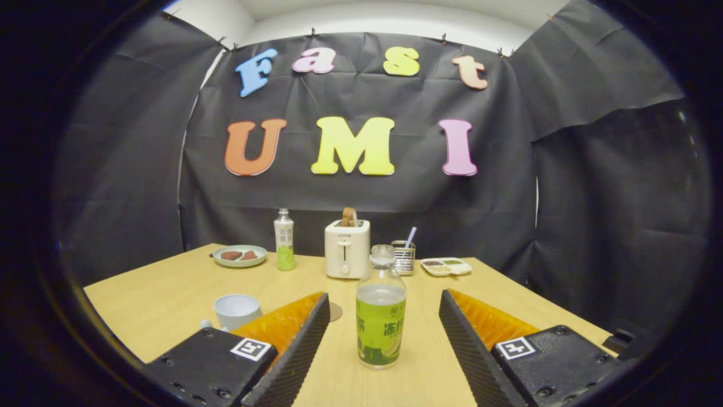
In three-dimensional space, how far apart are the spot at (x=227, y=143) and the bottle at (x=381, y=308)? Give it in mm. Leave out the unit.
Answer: 1094
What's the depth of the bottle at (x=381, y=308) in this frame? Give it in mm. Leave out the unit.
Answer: 213
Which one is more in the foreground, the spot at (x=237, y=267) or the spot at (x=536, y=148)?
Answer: spot at (x=237, y=267)
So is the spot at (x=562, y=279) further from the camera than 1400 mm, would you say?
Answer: no
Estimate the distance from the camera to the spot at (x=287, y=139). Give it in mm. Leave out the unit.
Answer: 923
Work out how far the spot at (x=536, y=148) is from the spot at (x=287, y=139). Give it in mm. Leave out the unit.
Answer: 1188
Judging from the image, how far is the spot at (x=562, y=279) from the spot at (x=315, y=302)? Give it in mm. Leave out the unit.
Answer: 1014
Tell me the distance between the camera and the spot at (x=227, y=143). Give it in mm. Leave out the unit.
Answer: 916
